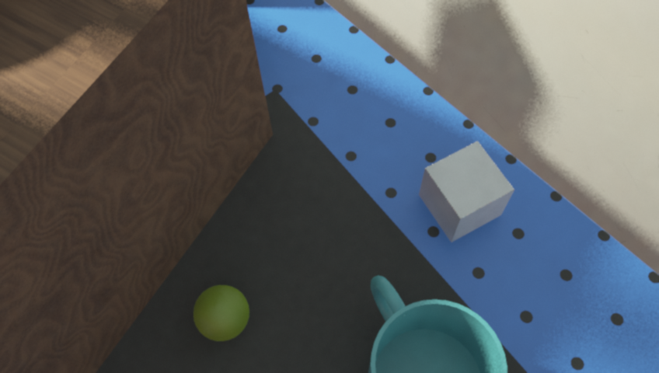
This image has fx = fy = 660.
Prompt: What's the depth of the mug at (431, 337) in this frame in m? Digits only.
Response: 0.518

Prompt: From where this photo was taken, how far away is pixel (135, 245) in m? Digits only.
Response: 0.474

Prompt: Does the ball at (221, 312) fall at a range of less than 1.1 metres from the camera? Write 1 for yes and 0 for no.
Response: 1

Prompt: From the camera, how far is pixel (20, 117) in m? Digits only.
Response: 0.338

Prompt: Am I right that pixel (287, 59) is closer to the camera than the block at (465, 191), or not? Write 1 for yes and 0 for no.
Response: 0

